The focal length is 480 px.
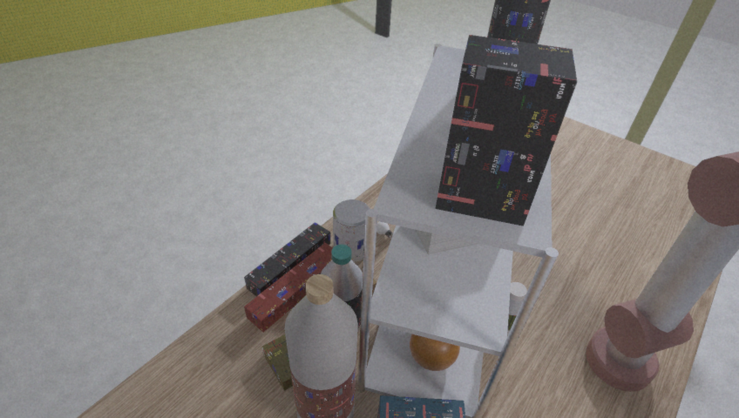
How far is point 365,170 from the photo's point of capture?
253.1cm

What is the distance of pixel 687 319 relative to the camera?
70.5 centimetres

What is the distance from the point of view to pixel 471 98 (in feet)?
1.342

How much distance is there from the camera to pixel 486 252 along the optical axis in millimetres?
717

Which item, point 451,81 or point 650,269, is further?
point 650,269

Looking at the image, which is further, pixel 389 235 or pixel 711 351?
pixel 711 351

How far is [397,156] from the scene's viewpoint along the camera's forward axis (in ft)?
1.865

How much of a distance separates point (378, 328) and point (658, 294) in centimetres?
43.2

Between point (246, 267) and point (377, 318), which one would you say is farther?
point (246, 267)

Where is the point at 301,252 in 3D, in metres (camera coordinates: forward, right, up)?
(0.919, -0.132, -0.083)

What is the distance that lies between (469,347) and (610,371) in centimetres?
31.7

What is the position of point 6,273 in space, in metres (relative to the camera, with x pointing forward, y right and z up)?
(1.941, -1.480, -0.265)

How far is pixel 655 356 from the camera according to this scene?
2.581 ft

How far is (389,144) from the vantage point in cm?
271.4

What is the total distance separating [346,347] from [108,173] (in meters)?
2.303

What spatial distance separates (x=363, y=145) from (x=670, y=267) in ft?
7.032

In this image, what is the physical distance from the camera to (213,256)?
6.736 feet

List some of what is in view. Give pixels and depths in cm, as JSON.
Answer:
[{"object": "box", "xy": [287, 290], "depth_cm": 85.2}, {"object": "can", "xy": [350, 226], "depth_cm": 87.9}, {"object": "bottle", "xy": [322, 352], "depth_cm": 54.2}]
